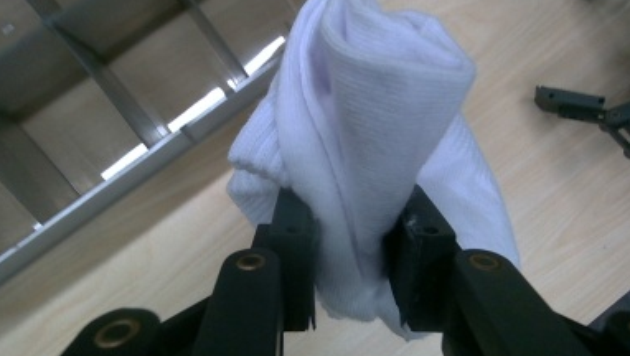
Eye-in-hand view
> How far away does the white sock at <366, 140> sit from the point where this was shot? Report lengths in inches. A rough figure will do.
around 3 inches
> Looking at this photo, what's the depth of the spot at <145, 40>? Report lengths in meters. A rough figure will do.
around 0.21 meters
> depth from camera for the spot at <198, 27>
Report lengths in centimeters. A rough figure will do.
around 21 centimeters
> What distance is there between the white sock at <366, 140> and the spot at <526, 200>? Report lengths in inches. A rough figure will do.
around 9 inches
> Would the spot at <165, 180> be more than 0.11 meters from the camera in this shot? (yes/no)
yes
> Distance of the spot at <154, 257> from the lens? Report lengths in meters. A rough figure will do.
around 0.22 meters
